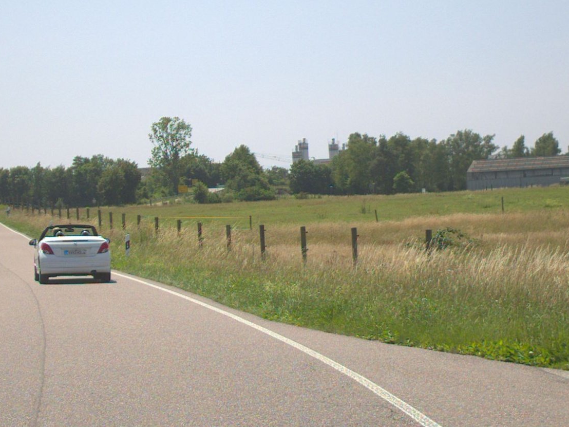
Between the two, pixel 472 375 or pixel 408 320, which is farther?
pixel 408 320

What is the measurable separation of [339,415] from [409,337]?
25.6 ft

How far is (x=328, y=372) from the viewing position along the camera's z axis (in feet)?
56.4

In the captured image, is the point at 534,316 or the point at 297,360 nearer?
the point at 297,360

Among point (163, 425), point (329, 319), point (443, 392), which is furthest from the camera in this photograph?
point (329, 319)

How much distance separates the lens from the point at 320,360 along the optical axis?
18558mm

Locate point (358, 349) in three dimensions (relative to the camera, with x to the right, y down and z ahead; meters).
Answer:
(0.84, 1.54, 20.02)

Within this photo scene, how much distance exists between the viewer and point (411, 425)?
12767 mm

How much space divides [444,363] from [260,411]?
4.81 m

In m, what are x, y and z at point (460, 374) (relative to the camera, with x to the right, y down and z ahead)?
(1.69, 1.53, 16.86)

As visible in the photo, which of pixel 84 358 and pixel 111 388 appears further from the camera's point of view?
pixel 84 358

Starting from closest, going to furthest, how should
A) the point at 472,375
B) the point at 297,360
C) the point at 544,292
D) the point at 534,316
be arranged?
the point at 472,375, the point at 297,360, the point at 534,316, the point at 544,292

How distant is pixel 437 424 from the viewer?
12.7 meters

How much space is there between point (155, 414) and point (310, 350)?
633 cm

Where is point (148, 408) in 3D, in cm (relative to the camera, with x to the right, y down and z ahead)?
(-109, 155, 1409)

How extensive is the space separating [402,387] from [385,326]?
6.48 m

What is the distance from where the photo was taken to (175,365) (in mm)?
18273

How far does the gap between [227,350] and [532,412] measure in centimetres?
698

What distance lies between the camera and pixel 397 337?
21347 mm

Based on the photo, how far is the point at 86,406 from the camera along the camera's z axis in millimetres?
14219

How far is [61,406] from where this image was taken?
46.8 feet

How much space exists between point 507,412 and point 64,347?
868 cm

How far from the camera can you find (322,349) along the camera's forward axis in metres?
20.2
